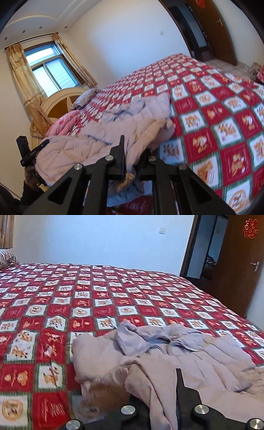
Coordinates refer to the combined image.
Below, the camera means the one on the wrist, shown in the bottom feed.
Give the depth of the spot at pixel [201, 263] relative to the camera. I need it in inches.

156.7 inches.

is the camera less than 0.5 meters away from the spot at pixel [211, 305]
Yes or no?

No.

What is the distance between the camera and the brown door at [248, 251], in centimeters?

200.6 centimeters.

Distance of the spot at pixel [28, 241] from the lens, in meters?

1.732 meters.

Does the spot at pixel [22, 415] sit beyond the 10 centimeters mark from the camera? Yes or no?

Yes.

